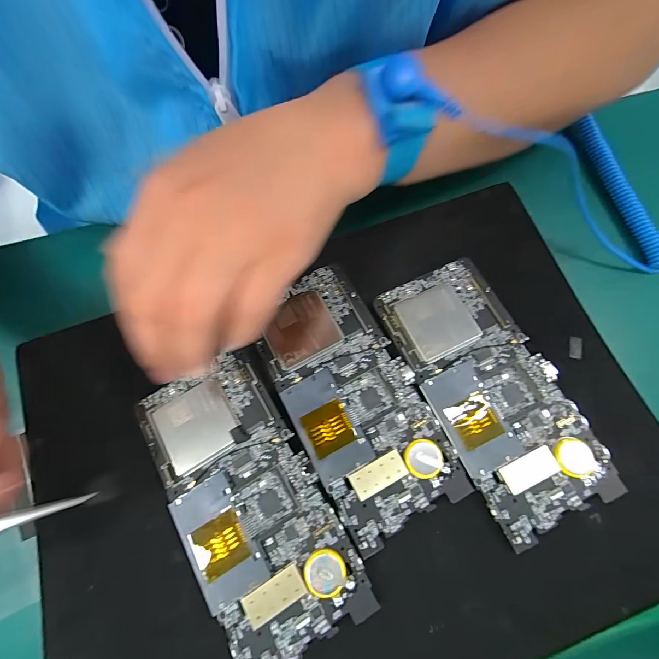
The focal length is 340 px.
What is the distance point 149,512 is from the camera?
20.0cm

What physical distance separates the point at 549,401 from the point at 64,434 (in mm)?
286

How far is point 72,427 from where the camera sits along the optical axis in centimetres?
20.8

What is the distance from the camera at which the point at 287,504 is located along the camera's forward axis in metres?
0.184

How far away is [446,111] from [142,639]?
29.6cm

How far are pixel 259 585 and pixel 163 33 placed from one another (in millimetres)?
245

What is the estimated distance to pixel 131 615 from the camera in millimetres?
181

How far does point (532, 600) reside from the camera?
0.161 meters

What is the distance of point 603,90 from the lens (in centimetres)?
18.7

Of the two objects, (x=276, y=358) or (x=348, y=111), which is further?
(x=276, y=358)

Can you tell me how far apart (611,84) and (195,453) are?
11.90 inches

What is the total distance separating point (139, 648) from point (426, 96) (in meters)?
0.299

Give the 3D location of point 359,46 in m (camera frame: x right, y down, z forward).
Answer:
(0.015, -0.142, 0.173)

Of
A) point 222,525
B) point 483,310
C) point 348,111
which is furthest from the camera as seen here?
point 483,310

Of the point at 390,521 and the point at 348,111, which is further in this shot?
the point at 390,521

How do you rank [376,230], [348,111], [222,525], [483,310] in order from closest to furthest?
1. [348,111]
2. [222,525]
3. [483,310]
4. [376,230]

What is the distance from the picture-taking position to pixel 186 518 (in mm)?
181

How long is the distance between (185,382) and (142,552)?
0.315 feet

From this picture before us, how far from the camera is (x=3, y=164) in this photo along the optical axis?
17.0 centimetres

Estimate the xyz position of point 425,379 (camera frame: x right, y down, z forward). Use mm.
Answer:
(57, 30, 204)

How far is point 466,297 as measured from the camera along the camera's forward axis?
0.719 feet

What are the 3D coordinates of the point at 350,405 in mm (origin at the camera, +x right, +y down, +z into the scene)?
(12, 44, 201)
